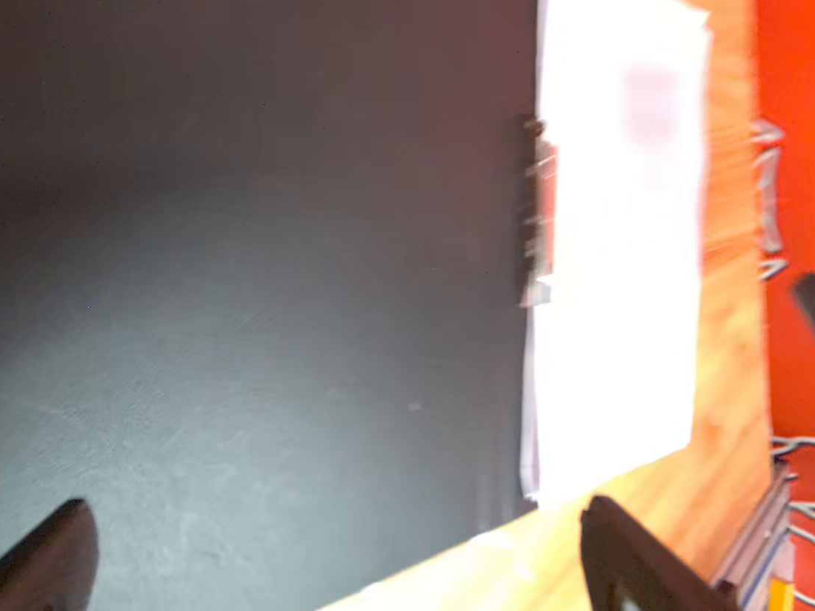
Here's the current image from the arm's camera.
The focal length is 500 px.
Calculate the end-effector-frame translation, excluding approach, that aligns the gripper with the paper seen at <622, 41>. Roughly is fine.
right: 20 cm, up: 5 cm
How deep is the paper seen at <622, 41> relative to the fingertips, in the gripper's pointing direction? Roughly is fine.
29 cm
